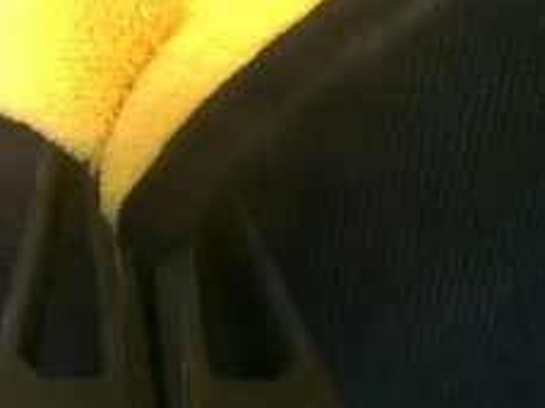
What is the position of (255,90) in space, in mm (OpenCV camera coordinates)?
(-3, -16, 112)

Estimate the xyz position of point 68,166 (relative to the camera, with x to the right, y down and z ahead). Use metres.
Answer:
(-0.029, -0.005, 0.110)

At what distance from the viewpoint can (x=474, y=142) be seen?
12.8 cm

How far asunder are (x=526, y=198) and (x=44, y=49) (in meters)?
0.08

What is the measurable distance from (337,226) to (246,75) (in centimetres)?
2.9

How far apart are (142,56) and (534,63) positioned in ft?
0.19

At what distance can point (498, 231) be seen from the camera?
0.14 meters

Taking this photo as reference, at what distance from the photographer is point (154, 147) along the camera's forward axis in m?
0.11

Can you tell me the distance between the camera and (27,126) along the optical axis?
109 mm

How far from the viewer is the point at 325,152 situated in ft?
0.40

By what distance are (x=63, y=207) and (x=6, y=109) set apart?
17 mm

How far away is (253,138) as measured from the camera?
0.11 meters

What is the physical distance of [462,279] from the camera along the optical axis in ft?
0.45

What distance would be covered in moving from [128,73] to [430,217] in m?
0.05

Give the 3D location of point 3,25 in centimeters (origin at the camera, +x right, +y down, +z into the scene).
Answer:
(-3.7, -2.5, 10.3)

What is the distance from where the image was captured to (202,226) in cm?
11.1

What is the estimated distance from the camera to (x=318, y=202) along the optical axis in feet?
0.41

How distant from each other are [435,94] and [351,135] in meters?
0.01
